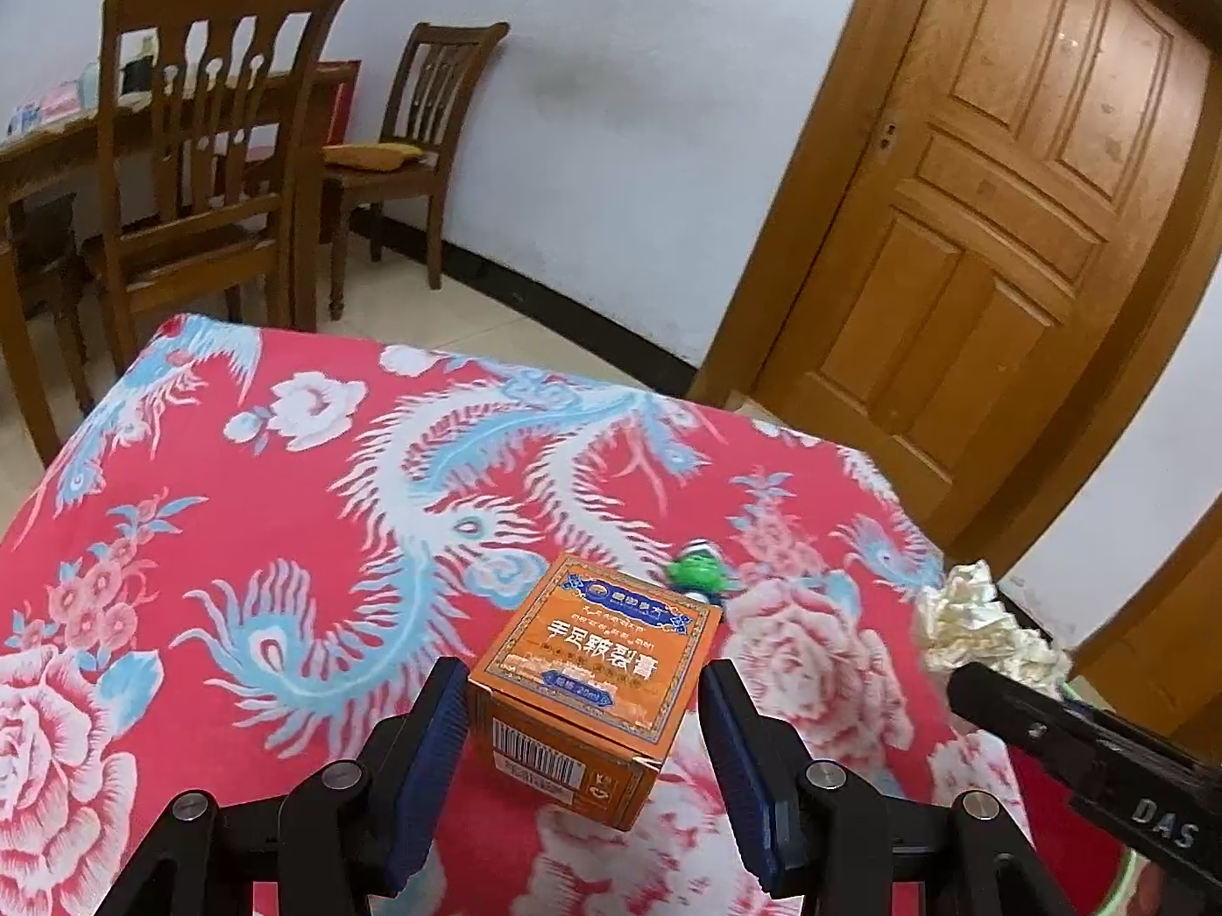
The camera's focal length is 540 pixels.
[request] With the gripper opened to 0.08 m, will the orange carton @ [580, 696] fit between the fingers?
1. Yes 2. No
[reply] 1. Yes
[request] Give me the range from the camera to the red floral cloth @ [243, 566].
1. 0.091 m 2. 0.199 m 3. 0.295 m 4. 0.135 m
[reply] 2. 0.199 m
